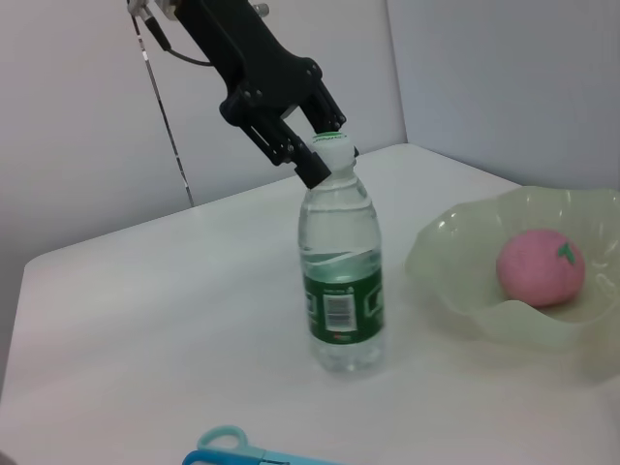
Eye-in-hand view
What size is the bottle along its longest edge?
19 cm.
